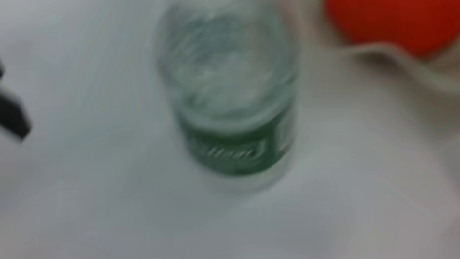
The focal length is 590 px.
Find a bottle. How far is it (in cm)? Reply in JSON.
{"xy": [227, 45], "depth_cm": 21.9}
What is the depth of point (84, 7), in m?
0.396
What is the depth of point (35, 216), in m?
0.326
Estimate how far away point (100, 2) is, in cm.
39.6
